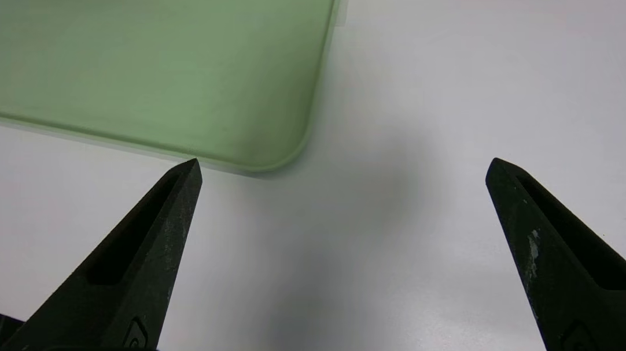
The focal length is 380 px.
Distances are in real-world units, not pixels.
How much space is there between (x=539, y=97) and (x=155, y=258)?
234mm

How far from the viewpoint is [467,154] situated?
0.230m

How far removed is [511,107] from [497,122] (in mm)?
12

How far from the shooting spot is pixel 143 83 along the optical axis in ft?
0.905

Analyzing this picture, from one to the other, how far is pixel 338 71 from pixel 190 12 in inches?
4.73

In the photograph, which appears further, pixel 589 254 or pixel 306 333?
pixel 306 333

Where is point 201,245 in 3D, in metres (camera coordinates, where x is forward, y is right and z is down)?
(0.252, -0.075, 0.048)

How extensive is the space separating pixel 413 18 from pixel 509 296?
183mm

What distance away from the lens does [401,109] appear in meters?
0.241

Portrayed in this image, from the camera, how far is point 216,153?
25.8cm

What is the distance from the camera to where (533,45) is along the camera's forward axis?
0.762 ft

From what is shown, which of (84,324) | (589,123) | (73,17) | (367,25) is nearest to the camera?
(84,324)

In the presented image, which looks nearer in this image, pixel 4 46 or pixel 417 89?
pixel 417 89

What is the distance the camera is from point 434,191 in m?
0.230

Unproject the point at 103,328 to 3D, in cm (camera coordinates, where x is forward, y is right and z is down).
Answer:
(6.2, -3.5, 2.6)

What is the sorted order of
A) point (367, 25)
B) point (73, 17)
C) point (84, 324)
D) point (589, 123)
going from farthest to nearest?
point (73, 17), point (367, 25), point (589, 123), point (84, 324)

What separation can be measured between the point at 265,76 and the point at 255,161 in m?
0.059

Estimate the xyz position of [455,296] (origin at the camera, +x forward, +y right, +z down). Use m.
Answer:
(0.219, 0.084, 0.071)

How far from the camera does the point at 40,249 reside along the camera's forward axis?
0.275m

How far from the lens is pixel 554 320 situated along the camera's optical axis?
8.2 cm

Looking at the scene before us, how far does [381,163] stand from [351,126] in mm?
31

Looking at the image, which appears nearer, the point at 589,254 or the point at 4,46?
the point at 589,254

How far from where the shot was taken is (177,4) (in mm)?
280
